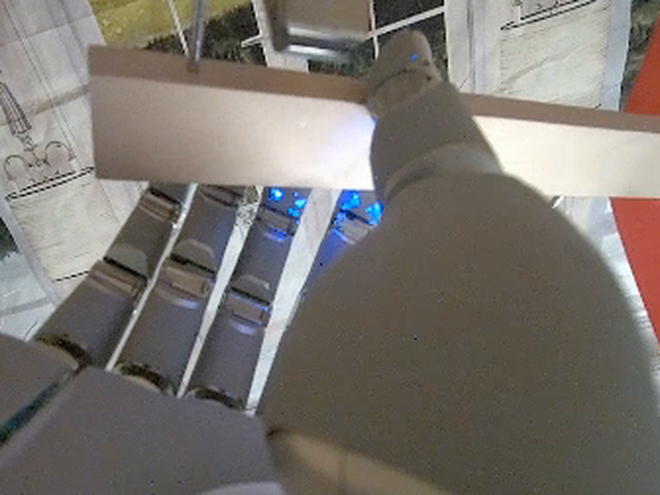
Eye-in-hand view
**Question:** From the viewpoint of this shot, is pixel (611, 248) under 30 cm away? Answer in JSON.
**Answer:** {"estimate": false}

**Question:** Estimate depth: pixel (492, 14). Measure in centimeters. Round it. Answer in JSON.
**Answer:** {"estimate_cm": 51}

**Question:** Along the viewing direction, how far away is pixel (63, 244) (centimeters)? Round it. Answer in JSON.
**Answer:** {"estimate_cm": 49}

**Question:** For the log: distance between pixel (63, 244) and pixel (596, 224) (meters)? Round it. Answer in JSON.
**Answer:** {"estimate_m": 0.68}

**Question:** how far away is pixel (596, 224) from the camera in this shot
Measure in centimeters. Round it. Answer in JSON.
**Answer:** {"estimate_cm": 64}

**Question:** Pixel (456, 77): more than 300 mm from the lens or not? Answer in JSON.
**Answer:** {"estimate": true}

